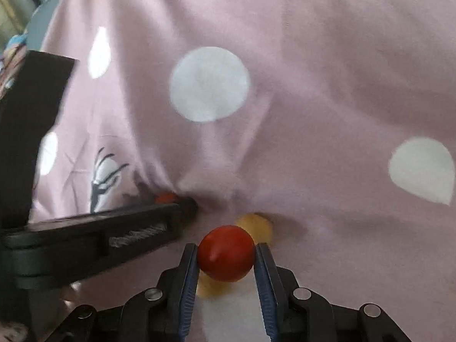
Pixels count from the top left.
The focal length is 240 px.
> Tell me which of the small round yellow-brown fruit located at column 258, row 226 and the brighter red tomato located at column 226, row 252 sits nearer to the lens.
the brighter red tomato
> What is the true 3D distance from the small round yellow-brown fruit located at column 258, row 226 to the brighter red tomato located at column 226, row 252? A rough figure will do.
around 2 inches
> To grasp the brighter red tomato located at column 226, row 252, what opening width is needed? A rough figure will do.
around 1 inch
